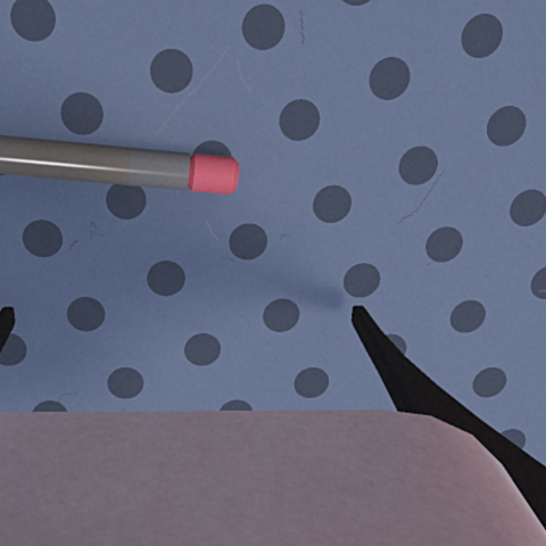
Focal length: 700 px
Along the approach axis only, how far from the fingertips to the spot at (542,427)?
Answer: 0.008 metres.
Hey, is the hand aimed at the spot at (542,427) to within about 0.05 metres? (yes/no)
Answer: No.
